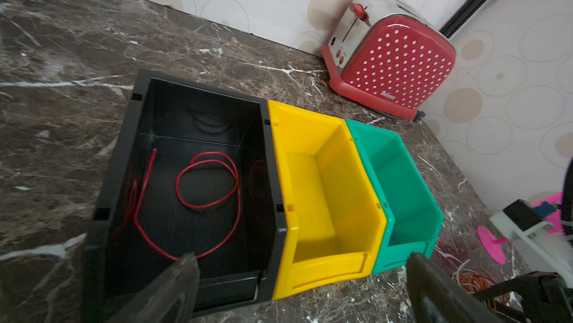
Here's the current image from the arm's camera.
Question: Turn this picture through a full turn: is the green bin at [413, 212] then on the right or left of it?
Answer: Right.

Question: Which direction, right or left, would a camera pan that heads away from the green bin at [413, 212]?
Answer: Left.

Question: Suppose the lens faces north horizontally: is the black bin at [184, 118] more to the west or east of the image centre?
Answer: West.

